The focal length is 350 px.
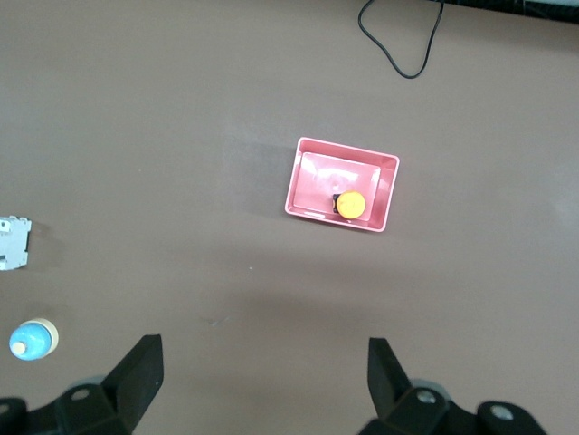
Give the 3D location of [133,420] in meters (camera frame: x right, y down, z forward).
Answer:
(-0.055, 0.071, 0.121)

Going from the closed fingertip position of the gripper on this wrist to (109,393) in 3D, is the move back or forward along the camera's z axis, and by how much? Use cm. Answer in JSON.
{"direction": "back", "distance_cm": 5.1}

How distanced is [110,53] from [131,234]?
11.45 inches

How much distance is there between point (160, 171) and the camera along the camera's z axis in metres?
0.56

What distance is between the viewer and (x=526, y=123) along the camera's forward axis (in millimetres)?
550

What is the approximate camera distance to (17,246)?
550 millimetres

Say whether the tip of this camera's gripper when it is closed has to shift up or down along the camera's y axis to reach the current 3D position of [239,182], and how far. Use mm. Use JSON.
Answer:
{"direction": "up", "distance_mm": 118}

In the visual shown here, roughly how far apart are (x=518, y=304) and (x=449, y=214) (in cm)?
18.8

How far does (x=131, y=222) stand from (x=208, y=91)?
24.4cm

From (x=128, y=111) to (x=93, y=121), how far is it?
0.06m

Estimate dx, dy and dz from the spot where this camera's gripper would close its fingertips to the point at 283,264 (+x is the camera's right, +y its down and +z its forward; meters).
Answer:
(-0.002, 0.013, 0.405)

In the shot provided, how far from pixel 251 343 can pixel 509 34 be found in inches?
25.28

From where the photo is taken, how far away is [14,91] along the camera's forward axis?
558 mm

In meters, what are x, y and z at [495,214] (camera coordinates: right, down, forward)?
(0.327, -0.007, 0.559)

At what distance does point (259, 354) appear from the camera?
578 mm

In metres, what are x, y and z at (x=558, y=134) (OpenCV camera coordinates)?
(0.424, -0.134, 0.551)

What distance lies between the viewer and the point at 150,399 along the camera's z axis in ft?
0.45

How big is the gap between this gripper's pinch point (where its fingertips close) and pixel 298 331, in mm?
430

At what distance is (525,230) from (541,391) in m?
0.27

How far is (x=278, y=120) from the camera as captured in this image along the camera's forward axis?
0.56 meters

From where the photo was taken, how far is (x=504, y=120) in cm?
55.1

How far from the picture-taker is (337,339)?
0.57 metres
